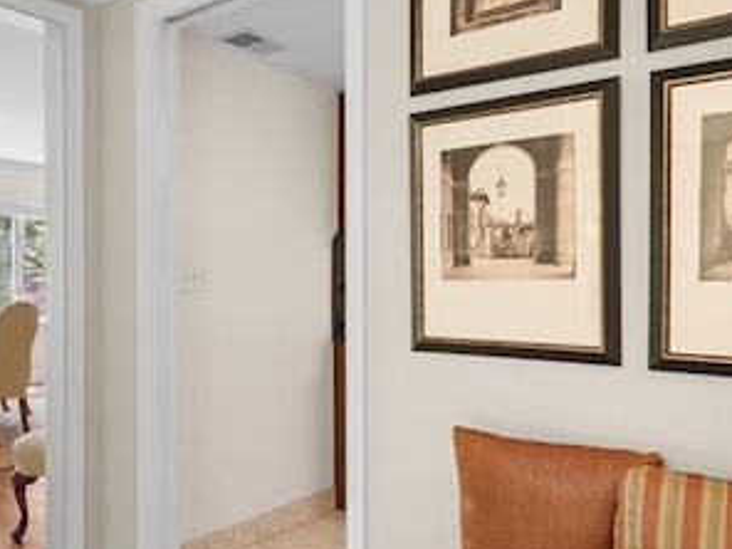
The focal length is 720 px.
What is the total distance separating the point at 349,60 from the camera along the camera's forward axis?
211 cm

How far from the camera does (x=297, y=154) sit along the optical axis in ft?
12.3

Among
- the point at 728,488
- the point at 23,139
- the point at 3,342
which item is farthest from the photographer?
the point at 23,139

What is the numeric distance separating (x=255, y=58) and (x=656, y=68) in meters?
2.19

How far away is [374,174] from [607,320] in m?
0.74

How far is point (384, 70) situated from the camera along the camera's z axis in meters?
2.06

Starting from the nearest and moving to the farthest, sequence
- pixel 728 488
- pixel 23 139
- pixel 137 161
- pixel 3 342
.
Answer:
pixel 728 488 < pixel 137 161 < pixel 3 342 < pixel 23 139

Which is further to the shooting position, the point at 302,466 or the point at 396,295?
the point at 302,466

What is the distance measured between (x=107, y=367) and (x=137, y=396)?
227 mm

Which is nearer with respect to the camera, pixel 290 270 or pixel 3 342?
pixel 290 270

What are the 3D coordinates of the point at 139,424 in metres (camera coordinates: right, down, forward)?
(-0.86, 0.56, 2.61)

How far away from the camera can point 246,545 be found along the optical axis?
3336 mm

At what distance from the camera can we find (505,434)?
1866 mm

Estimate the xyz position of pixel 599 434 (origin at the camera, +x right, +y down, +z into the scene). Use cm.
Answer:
(52, 37, 174)

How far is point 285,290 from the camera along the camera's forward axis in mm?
3638

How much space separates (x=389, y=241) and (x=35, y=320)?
369 centimetres

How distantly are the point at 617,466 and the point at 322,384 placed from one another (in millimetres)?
2426

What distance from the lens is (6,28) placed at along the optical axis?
3.58 meters

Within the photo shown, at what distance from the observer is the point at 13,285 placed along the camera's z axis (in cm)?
793

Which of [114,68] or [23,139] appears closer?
[114,68]

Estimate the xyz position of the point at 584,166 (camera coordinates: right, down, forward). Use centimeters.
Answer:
(49, -25, 176)

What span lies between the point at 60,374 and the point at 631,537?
2.05 meters

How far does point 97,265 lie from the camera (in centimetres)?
277
